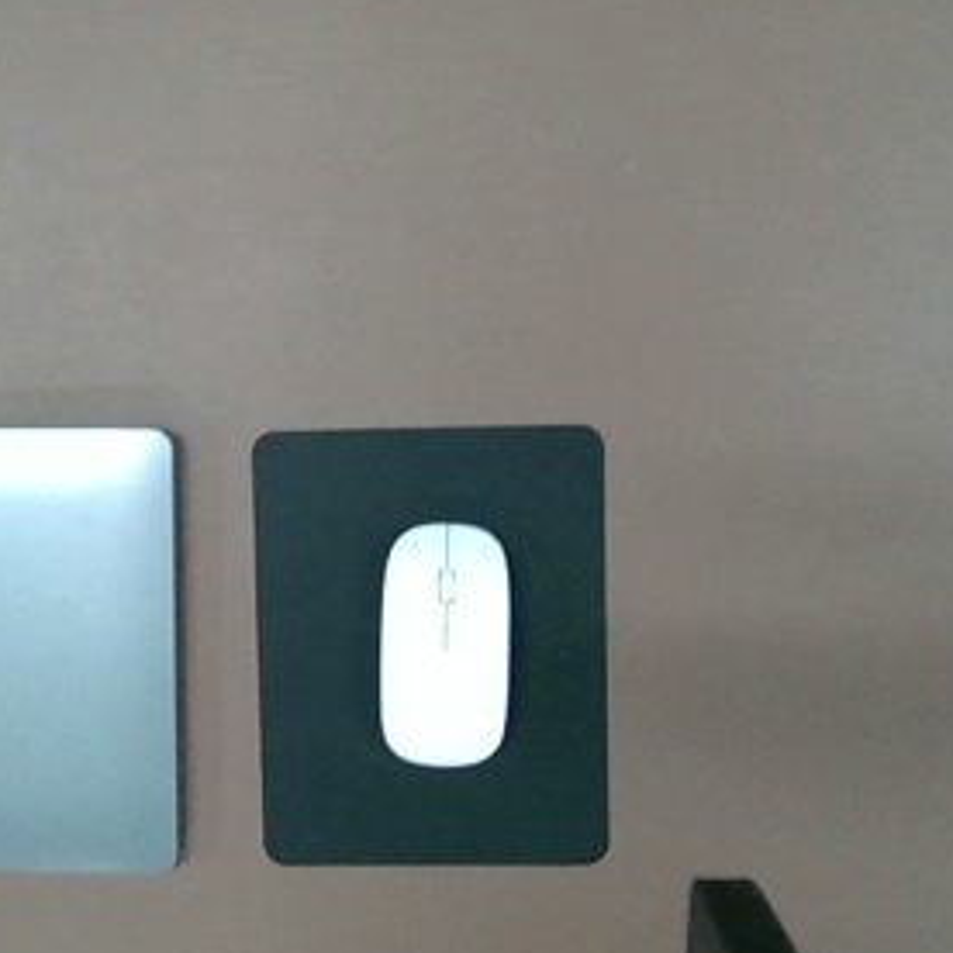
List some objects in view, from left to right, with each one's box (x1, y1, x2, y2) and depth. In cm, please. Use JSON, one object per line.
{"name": "black mouse pad", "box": [256, 425, 608, 867], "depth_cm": 62.9}
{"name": "white computer mouse", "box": [380, 521, 511, 770], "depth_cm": 62.3}

